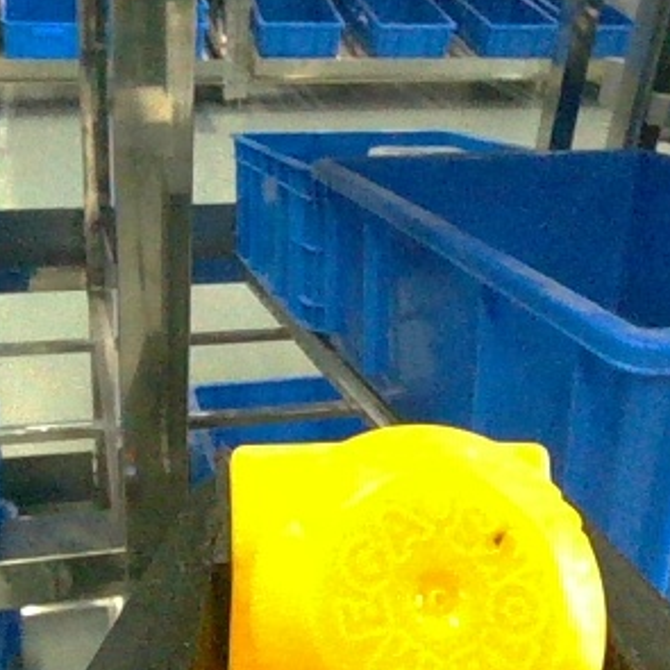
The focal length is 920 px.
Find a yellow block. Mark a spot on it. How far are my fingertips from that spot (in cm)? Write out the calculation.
Where the fingertips would meet: pixel (369, 517), depth ~ 10.0 cm
Yellow block: pixel (416, 652), depth ~ 6.4 cm
Forward = object depth - fingertip depth = 6.4 - 10.0 = -3.6 cm
Right of the fingertips ~ 0.0 cm
Down from the fingertips ~ 0.2 cm
Distance = sqrt(forward**2 + right**2 + down**2) = sqrt((-3.6)**2 + 0.0**2 + 0.2**2) = 3.6 cm
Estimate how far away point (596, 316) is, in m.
0.429
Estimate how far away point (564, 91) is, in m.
1.280
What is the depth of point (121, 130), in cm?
43.3
